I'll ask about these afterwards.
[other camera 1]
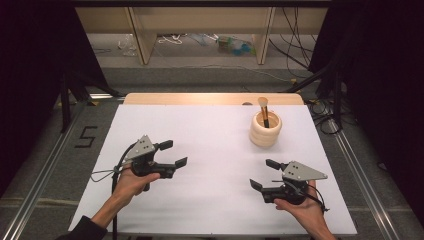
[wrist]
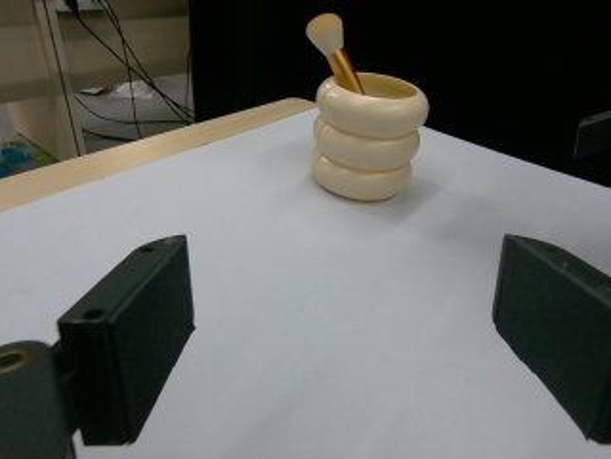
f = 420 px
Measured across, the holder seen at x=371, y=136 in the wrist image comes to 3.7 in.
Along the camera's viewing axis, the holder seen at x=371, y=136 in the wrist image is 14.2 in out.
